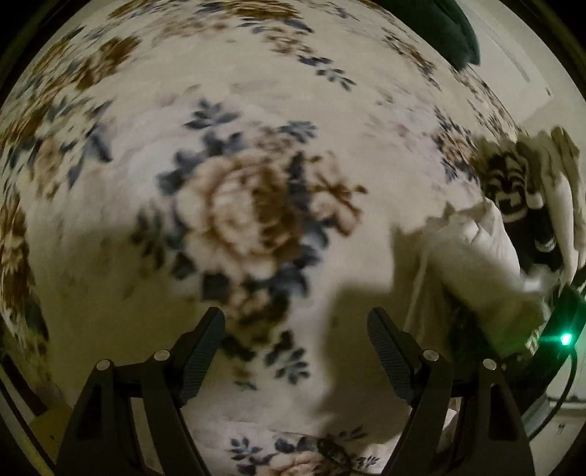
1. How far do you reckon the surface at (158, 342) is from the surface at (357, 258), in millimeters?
Looks like 184 millimeters.
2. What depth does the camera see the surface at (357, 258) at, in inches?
7.7 inches from the camera.
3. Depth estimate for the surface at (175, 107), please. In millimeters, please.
Its depth is about 172 millimeters.
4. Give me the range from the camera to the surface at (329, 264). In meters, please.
Estimated at 0.187 meters.
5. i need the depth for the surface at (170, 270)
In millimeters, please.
Its depth is about 151 millimeters.
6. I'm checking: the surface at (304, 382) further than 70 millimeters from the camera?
yep
